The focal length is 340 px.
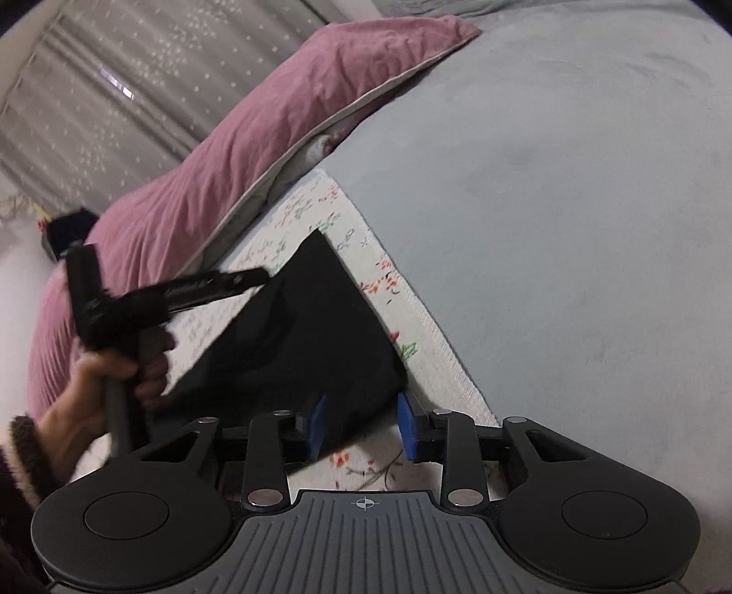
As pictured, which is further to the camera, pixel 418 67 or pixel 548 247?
pixel 418 67

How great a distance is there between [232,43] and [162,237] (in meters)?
1.81

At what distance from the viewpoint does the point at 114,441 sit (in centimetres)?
17.9

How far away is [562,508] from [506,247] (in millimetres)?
136

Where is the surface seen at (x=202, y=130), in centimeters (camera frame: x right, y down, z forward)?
(-103.5, -116.4, 172.6)

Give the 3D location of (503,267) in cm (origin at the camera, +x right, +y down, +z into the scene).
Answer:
(6.5, -2.3, 15.5)

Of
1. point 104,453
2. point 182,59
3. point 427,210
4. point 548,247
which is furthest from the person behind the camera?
point 182,59

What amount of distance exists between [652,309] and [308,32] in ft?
7.44

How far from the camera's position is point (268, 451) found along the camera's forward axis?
73 millimetres

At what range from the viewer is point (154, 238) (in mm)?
537

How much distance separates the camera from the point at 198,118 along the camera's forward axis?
5.477 ft

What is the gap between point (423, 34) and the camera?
43.6cm

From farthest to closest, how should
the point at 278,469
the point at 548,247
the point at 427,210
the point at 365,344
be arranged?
1. the point at 427,210
2. the point at 365,344
3. the point at 548,247
4. the point at 278,469

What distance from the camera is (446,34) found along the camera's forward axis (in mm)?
427

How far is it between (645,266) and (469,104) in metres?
0.26

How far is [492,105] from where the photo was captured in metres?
0.25

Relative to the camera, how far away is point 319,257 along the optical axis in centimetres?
27.7

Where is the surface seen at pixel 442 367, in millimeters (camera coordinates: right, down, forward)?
(33, 23, 148)

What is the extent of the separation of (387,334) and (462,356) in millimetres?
50

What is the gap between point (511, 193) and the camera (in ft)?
0.58

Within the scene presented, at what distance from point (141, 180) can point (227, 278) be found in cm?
224.3

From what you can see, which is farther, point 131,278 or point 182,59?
point 182,59

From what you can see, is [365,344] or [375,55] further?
[375,55]
